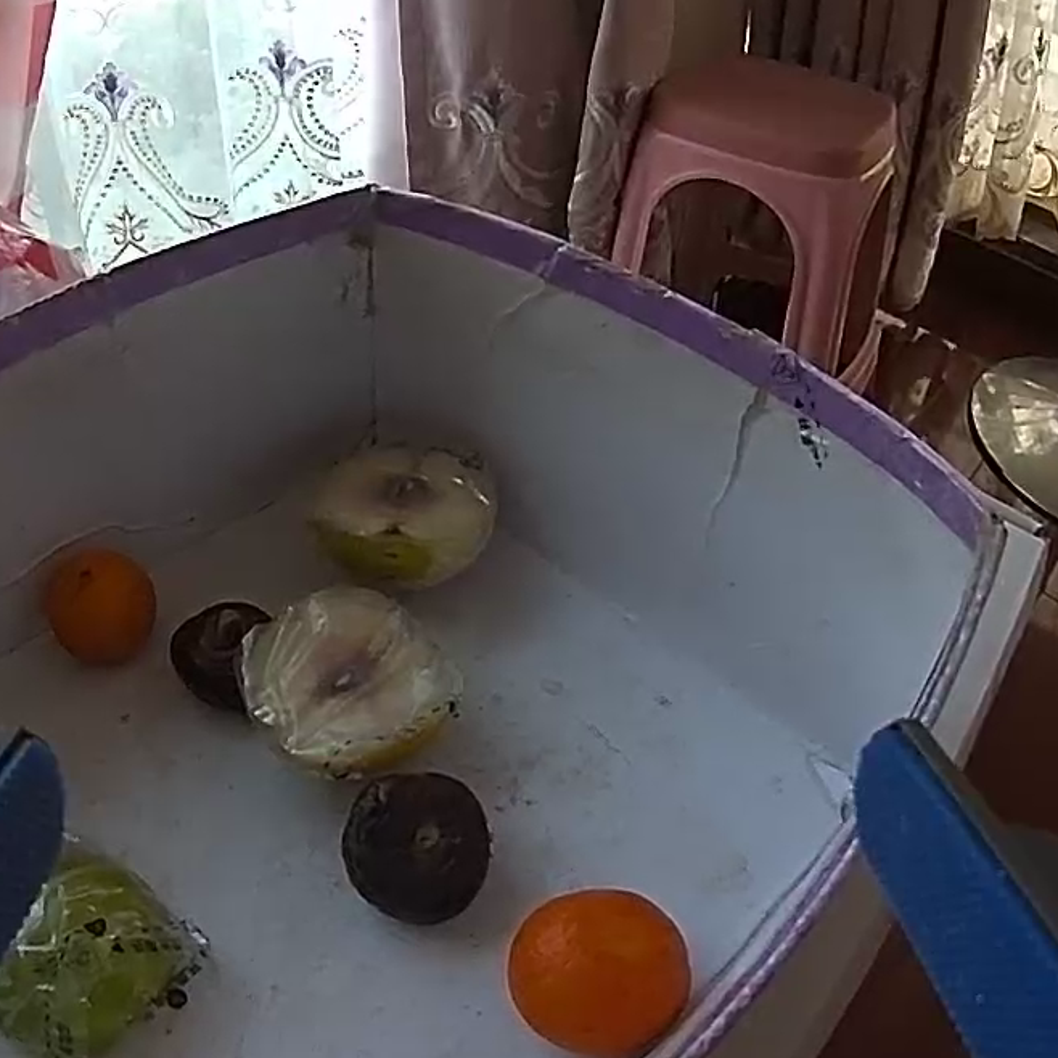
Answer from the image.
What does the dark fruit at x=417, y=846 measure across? 4.0 cm
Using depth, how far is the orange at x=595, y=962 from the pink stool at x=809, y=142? 97.0 cm
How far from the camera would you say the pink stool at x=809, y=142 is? 98.9 cm
